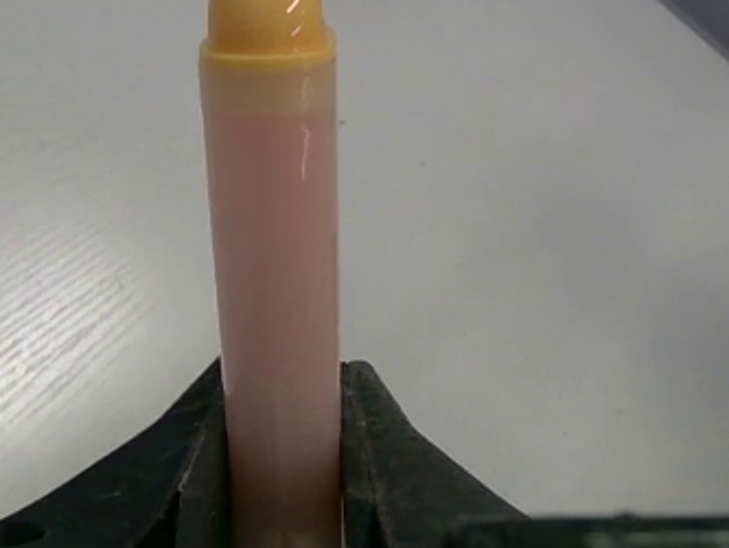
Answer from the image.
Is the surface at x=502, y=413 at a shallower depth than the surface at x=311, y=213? No.
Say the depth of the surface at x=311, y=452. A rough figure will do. 10 centimeters.
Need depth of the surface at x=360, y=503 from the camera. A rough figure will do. 9 centimeters.
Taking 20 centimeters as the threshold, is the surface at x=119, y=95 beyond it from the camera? Yes.
